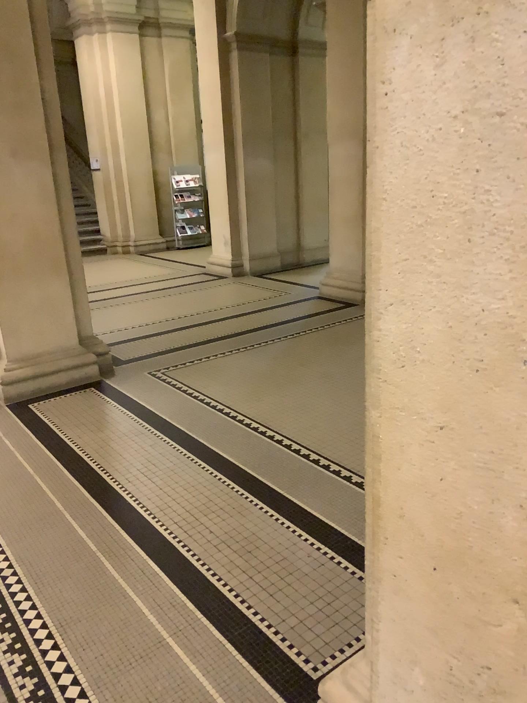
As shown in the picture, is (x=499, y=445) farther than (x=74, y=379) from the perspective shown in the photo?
No

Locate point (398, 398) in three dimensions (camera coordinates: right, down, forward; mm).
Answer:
(239, 96, 1027)

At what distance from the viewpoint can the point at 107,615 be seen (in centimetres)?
214

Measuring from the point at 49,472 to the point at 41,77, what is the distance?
9.00ft

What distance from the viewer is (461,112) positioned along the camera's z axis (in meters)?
0.81

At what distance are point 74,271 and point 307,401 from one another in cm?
207

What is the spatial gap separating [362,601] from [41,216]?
340cm

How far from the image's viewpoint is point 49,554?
2.50 metres

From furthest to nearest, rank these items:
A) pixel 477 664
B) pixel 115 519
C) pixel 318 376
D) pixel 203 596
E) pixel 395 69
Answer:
pixel 318 376 → pixel 115 519 → pixel 203 596 → pixel 477 664 → pixel 395 69

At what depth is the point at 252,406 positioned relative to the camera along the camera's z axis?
12.8 feet

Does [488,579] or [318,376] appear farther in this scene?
[318,376]

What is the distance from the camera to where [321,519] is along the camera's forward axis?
104 inches

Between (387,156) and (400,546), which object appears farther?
(400,546)

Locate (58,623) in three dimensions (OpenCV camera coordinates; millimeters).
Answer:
(-744, 1015, 2117)

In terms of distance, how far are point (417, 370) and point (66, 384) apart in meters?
3.87

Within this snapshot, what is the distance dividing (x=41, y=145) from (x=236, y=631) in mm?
3520

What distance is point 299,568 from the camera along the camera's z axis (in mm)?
2340

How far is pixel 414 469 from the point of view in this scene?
1035mm

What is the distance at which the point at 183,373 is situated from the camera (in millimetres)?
4578

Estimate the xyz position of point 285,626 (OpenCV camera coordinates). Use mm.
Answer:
(81, 993, 2051)

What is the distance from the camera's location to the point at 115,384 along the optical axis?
175 inches

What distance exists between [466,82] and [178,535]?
2261mm

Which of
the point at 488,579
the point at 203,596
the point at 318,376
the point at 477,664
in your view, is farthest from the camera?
the point at 318,376
